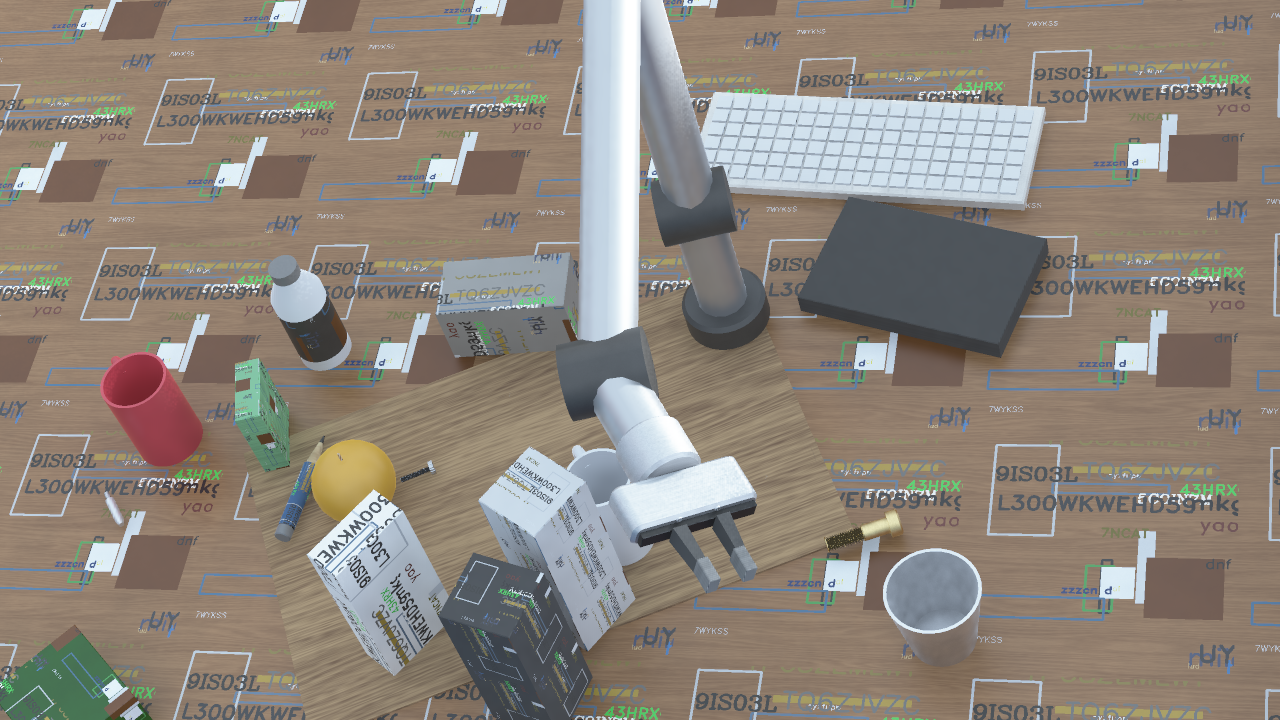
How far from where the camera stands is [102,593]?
247.3 cm

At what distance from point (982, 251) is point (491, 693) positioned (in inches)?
25.98

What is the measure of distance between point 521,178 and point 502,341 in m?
0.241

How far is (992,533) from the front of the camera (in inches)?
90.06

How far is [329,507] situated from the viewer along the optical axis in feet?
7.902

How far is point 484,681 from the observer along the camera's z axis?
2220 mm

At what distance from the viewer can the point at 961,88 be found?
2.622 meters

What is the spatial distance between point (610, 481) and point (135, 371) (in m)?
0.528

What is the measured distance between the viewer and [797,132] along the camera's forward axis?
2613 mm

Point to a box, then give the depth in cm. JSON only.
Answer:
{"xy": [509, 304], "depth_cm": 248.0}

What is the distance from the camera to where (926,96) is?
103.40 inches

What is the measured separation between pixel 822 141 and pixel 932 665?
0.634 metres

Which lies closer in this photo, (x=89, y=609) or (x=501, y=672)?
(x=501, y=672)

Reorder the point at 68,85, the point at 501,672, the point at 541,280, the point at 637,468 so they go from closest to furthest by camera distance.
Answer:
1. the point at 637,468
2. the point at 501,672
3. the point at 541,280
4. the point at 68,85

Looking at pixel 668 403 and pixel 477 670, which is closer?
pixel 477 670

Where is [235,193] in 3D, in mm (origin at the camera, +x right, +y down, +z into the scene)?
(-449, -185, 2767)

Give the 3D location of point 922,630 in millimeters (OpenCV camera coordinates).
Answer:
(244, 233, 2149)

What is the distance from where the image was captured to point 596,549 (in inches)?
88.01
